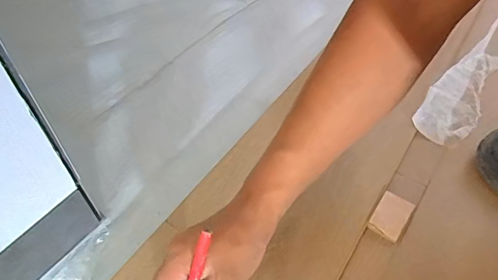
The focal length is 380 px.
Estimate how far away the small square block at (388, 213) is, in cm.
46.1
